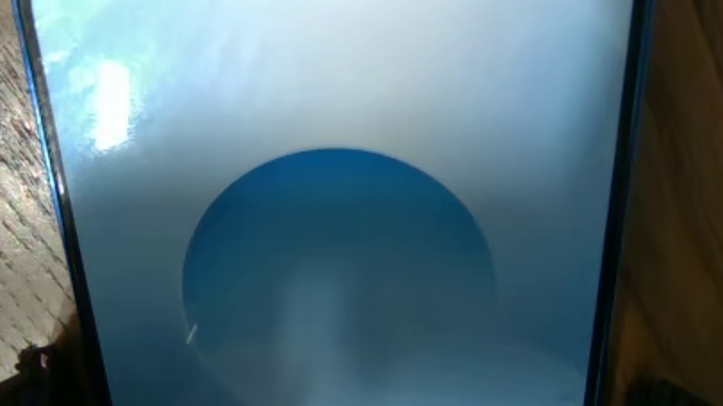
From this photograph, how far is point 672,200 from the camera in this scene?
3.32 inches

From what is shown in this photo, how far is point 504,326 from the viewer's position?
83mm

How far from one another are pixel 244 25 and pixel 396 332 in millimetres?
46

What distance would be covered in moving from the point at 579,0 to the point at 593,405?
59 mm

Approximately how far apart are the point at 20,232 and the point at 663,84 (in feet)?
0.311

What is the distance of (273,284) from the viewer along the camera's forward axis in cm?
8.1

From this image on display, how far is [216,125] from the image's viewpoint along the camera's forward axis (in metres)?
0.073

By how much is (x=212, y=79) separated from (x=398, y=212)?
0.095 ft

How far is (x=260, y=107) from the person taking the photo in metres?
0.072

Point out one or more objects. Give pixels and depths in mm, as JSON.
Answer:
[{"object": "phone", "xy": [346, 235], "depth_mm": 78}]

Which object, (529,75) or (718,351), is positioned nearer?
(529,75)

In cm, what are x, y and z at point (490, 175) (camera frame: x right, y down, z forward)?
(1.7, -0.4, 7.5)

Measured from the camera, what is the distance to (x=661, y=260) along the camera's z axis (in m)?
0.088

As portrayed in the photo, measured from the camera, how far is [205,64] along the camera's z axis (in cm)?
7.0

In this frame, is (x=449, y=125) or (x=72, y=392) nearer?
(x=449, y=125)

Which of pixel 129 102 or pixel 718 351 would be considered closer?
pixel 129 102

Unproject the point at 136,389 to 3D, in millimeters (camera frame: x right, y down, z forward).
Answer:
(-34, 28, 87)

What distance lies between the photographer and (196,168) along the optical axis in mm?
75
